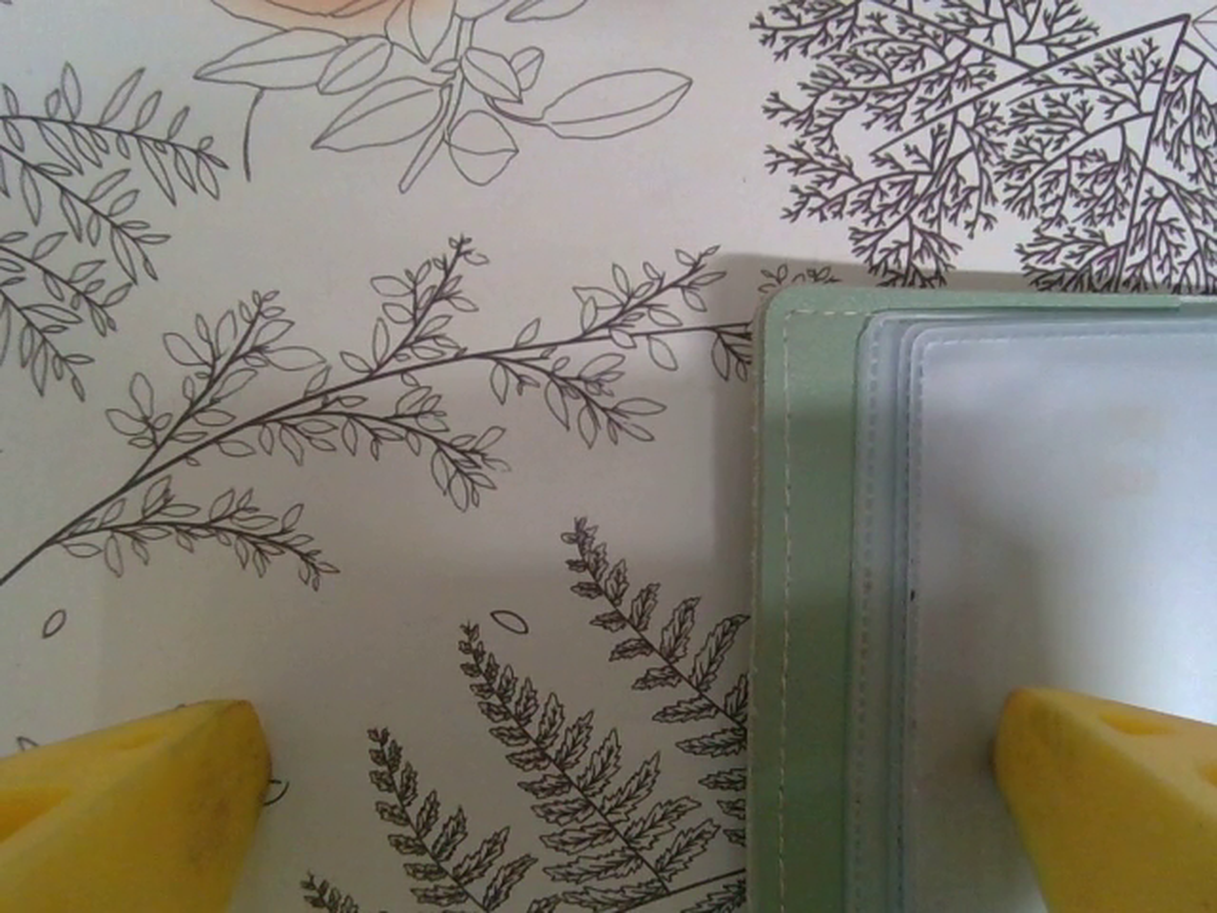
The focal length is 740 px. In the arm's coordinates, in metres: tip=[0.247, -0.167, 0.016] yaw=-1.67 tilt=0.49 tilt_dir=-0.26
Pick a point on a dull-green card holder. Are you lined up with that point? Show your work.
Dull-green card holder: at (805, 790)
Going straight down, the gripper lands at: (626, 717)
Error right in the picture ≈ 0.023 m
Error up in the picture ≈ -0.010 m
Picture right, in the arm's axes = (cos(yaw), sin(yaw)) = (cos(-1.67), sin(-1.67)) = (-0.099, -0.995)
Picture up, in the arm's axes = (-sin(yaw), cos(yaw)) = (0.995, -0.099)
Move = error right × picture right + error up × picture up = 0.023 × (-0.099, -0.995) + (-0.010) × (0.995, -0.099) = (-0.012, -0.022) m
Goal = tip + move = (0.247, -0.167) + (-0.012, -0.022) = (0.235, -0.189) m
Distance to move = √((-0.012)² + (-0.022)²) = 0.025 m
Lined up (within 0.02 m)? 0.025 ≥ 0.02, so no
